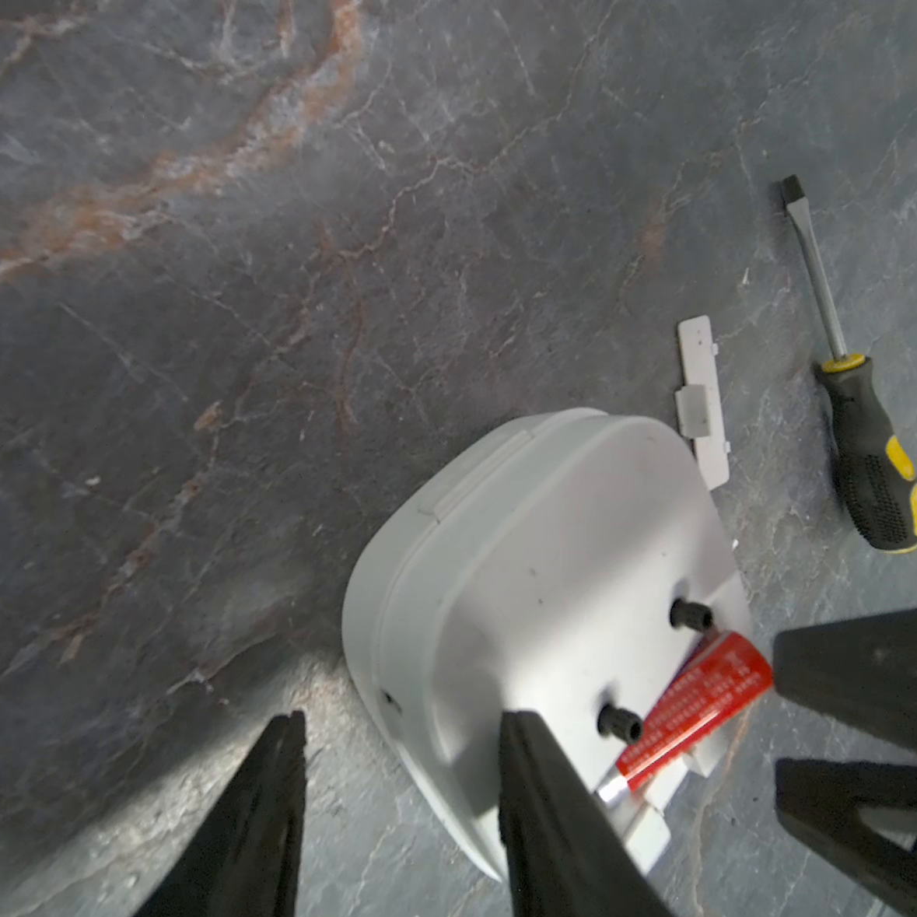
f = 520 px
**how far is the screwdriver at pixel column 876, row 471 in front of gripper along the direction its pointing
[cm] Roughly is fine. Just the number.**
13

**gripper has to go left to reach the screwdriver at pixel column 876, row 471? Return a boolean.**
false

